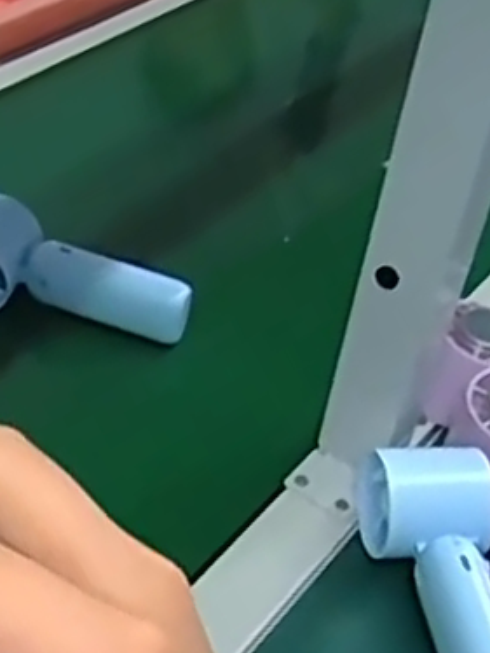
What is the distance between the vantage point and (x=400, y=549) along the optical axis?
51.5 cm

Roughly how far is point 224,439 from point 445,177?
25.5 centimetres

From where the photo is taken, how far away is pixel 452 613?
0.481 m

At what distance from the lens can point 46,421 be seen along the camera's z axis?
0.676 metres

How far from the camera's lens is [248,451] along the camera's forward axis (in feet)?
2.138

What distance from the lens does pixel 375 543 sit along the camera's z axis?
1.734 feet

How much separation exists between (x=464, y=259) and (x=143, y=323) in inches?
8.66

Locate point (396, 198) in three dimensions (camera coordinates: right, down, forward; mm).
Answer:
(64, -54, 472)

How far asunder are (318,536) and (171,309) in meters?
0.166

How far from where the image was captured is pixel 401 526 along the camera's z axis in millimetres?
511

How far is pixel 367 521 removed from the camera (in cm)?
54.1

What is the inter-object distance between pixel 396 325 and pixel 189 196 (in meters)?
0.898

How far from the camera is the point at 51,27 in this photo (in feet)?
2.845

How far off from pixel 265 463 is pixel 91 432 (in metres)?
0.113

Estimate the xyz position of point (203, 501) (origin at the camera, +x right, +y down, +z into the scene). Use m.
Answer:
(-0.026, 0.109, 0.665)

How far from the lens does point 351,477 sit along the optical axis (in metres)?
0.560

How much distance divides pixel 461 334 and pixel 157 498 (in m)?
0.217

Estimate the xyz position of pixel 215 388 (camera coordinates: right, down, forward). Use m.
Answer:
(-0.018, 0.038, 0.656)
